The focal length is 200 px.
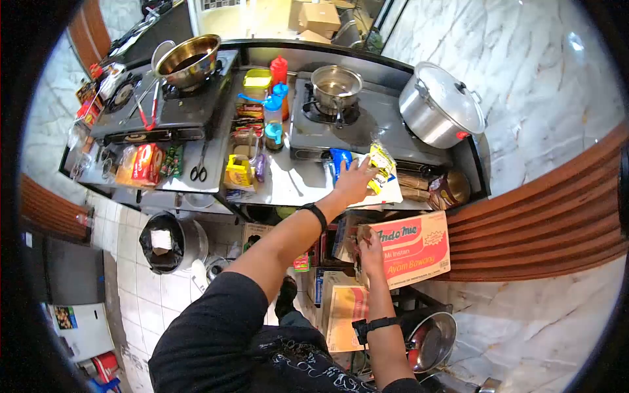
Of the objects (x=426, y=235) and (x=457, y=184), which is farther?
(x=457, y=184)

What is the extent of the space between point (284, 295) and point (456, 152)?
4.085 feet

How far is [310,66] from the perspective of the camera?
77.4cm

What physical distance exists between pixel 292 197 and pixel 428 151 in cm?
59.3

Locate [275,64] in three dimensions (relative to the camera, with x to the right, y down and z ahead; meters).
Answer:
(-0.191, -0.464, 0.612)

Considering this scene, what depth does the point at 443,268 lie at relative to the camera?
62.4cm

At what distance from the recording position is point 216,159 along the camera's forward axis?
0.57 metres

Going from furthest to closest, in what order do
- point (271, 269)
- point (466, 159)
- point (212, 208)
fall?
point (212, 208)
point (466, 159)
point (271, 269)

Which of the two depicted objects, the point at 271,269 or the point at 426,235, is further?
the point at 426,235

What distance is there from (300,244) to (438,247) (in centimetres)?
55.6

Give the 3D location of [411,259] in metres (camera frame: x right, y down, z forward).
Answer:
(0.295, 0.241, 0.630)

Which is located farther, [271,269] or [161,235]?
[161,235]

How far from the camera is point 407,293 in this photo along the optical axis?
1.14 meters

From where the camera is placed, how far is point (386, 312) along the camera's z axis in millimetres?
414

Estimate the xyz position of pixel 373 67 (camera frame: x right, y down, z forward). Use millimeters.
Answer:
(231, -617, 853)

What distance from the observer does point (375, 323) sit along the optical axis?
0.40m

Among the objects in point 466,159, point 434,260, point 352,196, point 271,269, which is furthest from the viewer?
point 466,159

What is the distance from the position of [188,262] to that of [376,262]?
3.616 feet

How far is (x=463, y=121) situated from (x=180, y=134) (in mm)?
938

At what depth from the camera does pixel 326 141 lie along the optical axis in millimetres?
669

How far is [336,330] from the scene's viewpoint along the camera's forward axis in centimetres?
70.2

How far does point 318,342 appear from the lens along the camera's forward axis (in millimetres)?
525

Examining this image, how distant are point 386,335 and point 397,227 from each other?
0.36 m
